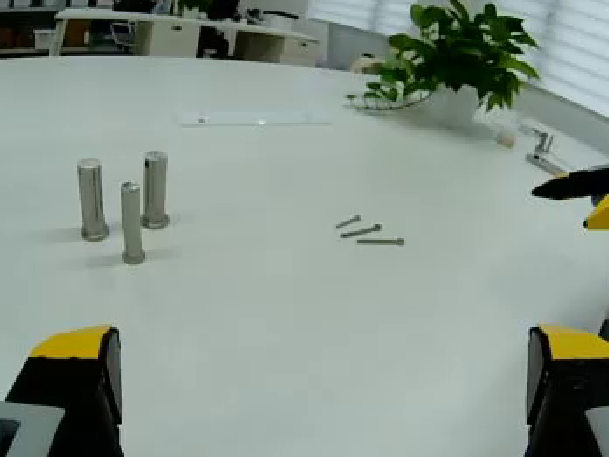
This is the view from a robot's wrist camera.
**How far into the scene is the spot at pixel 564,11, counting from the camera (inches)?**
Along the camera's viewing axis, the spot at pixel 564,11 is 64.6 inches out.

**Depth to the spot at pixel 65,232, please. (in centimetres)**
The spot at pixel 65,232 has a depth from the camera of 26.5 centimetres.

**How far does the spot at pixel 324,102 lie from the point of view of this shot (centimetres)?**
The range from the camera to the spot at pixel 324,102 is 82.9 centimetres.

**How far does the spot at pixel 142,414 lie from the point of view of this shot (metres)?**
The distance from the camera to the spot at pixel 142,414 is 0.167 metres.

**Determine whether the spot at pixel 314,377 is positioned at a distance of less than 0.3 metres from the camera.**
Yep.

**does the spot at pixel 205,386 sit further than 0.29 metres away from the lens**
Nope.

